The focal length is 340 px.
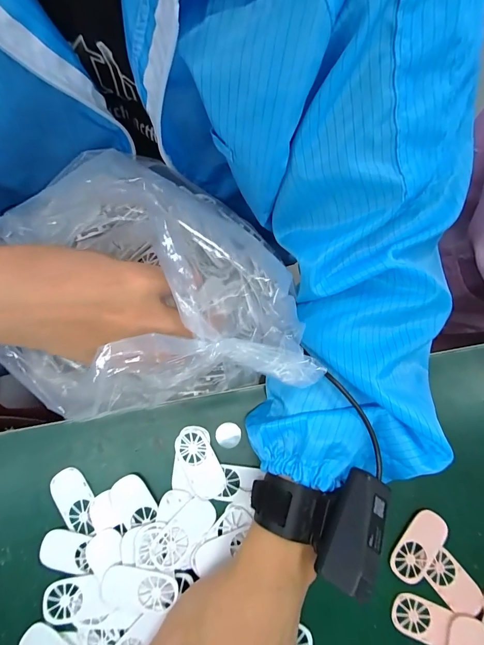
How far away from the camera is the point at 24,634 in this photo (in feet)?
0.861

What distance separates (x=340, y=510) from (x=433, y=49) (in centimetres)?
27.3

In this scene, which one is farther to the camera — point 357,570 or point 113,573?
point 113,573

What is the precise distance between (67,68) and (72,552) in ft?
1.162

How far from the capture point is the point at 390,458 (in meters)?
0.249

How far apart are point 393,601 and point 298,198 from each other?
32.9 cm

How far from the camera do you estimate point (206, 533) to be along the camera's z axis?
0.277 meters

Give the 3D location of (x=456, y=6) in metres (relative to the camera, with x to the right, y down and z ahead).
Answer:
(0.106, -0.156, 0.167)

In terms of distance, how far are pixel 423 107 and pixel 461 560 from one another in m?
0.342

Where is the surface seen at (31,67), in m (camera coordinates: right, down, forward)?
(-0.123, -0.148, 0.196)

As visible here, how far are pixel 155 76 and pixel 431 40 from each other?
148mm

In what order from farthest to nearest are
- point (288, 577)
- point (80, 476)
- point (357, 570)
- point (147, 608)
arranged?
point (80, 476)
point (147, 608)
point (288, 577)
point (357, 570)

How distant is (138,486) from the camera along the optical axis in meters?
0.287

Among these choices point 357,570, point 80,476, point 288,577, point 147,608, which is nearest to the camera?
point 357,570

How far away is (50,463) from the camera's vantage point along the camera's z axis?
29.2 centimetres

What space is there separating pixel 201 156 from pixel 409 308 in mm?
213

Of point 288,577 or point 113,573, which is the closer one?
point 288,577

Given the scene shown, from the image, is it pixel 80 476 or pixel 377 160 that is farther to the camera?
pixel 80 476

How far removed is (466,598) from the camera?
0.274 m

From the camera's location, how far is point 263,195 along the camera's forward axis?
0.258 meters

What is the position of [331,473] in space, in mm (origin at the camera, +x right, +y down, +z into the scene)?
(64, 107, 239)

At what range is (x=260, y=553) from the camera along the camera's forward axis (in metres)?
0.229

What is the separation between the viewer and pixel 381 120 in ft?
0.646
